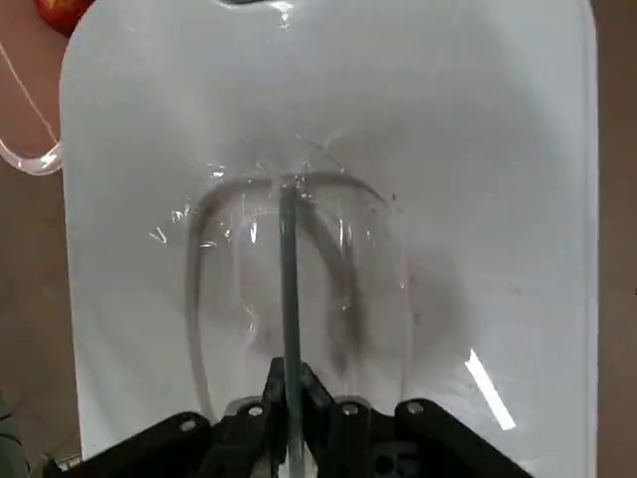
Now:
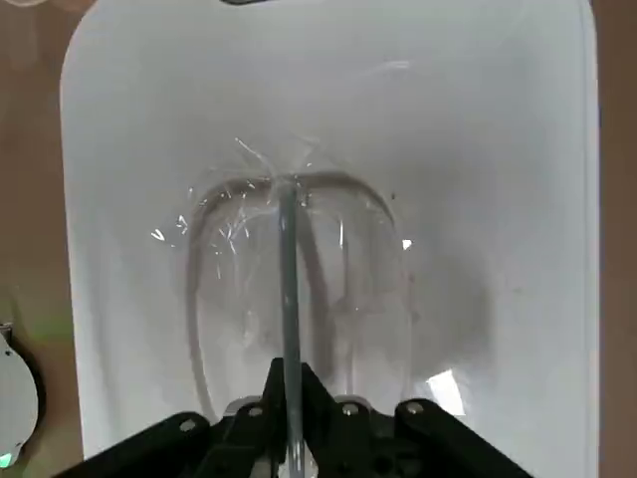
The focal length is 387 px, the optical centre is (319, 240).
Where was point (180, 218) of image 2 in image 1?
hidden
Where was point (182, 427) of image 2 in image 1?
on the gripper
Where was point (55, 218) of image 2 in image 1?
hidden
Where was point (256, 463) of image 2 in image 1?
on the gripper
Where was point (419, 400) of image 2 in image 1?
on the gripper
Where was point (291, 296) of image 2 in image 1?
moved
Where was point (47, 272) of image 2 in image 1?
hidden
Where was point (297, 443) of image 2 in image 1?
moved
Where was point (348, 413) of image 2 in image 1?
on the gripper
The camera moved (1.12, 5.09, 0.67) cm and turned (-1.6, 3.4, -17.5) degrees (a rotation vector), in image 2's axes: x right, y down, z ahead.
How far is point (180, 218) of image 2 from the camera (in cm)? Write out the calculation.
Same point in image 1: hidden, so can't triangulate
Estimated depth: about 14.9 cm
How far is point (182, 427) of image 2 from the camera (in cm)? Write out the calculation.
Same point in image 1: it moves with the camera, so can't triangulate
Estimated depth: about 10.0 cm
